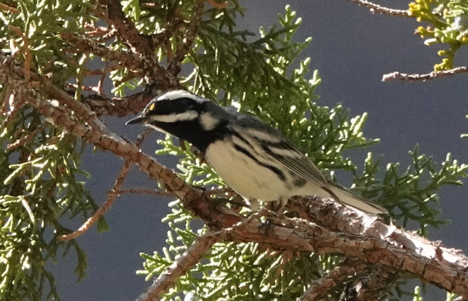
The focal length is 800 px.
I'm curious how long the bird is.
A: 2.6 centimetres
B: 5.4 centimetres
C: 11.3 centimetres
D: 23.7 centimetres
C
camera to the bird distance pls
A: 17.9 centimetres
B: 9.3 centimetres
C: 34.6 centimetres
C
